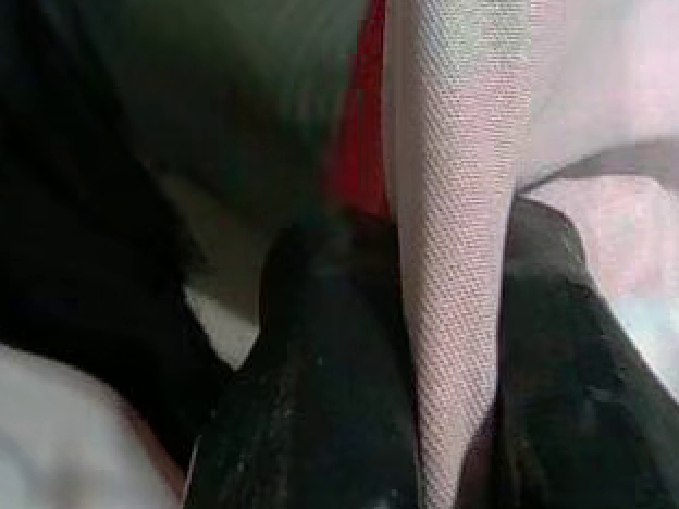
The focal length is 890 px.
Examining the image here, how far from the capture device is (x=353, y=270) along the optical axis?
0.228 feet

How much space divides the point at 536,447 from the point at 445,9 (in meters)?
0.031

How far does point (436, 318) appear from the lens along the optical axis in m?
0.064

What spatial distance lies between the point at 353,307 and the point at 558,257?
0.058 feet

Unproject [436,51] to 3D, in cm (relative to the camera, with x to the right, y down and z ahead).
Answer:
(0.7, -1.5, 6.2)

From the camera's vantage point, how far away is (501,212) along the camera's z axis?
65 millimetres

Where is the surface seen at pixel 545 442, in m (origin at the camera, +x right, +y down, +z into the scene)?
(0.014, 0.012, 0.059)

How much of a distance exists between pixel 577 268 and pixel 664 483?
0.067 feet

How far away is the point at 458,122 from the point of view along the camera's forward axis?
6.2 cm

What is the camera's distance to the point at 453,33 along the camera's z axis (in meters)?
0.062

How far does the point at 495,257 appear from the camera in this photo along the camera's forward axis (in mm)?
64

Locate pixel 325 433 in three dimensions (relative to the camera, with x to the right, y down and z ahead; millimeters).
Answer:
(-1, 12, 58)

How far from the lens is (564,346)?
0.207ft

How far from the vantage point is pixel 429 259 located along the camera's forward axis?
6.4 centimetres

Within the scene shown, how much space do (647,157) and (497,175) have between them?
0.053 m

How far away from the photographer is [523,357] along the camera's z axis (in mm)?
63

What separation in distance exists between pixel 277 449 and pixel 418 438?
0.011m
